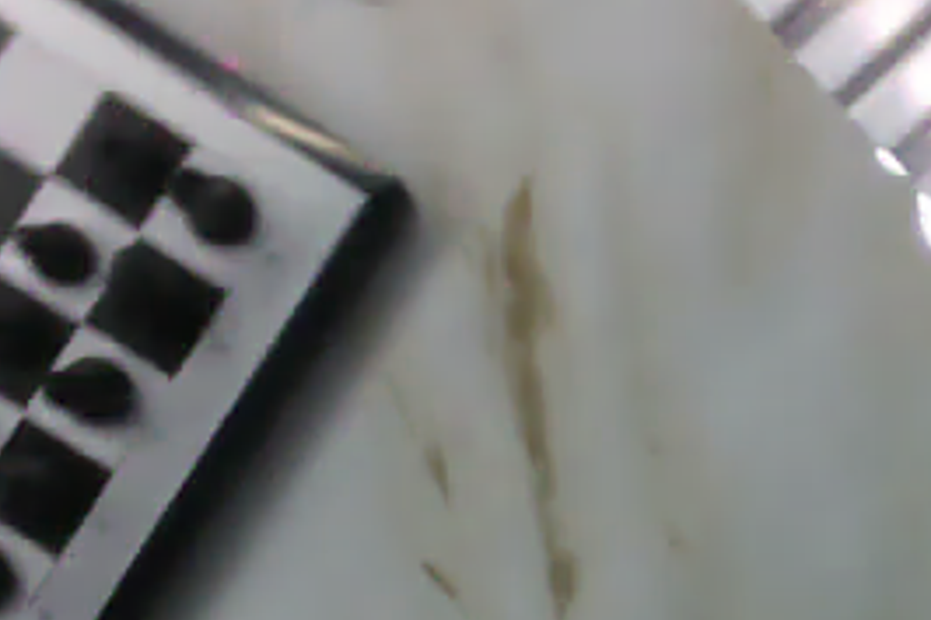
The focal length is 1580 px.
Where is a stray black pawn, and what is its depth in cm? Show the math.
Location: (211, 197)
Opposite edges: (182, 171), (251, 240)
Size in the image = sqrt((251 - 182)**2 + (240 - 171)**2) = 98 px
Physical size ~ 2.1 cm
Distance = focal length * physical size / size in the image = 1580 * 2.1 / 98 = 33.9 cm
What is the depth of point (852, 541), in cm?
35.1
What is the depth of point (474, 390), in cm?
35.2
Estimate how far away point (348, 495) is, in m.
0.353
